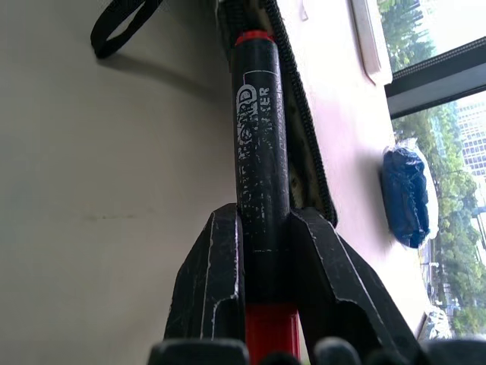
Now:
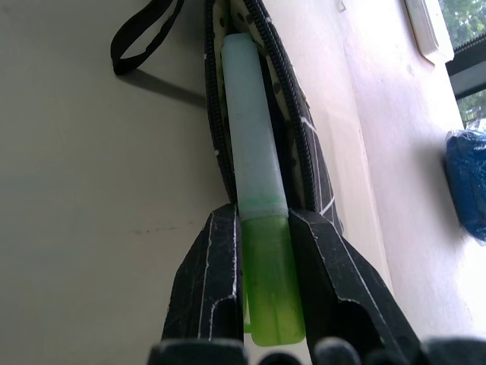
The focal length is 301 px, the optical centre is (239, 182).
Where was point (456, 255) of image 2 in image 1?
[385, 257]
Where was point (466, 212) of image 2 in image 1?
[396, 219]
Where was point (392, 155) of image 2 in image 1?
[340, 162]
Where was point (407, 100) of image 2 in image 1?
[353, 114]
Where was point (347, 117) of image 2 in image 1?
hidden
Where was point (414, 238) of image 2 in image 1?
[354, 240]
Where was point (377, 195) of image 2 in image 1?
hidden
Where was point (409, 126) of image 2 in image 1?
[354, 138]
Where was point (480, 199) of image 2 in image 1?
[407, 208]
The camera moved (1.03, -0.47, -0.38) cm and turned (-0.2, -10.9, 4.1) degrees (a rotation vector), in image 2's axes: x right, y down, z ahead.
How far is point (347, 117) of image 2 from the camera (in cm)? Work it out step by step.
In image 1: hidden, so can't triangulate
Depth by eye ~ 25.5 cm
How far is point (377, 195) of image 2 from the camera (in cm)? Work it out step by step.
In image 1: hidden, so can't triangulate
Depth by eye ~ 24.9 cm
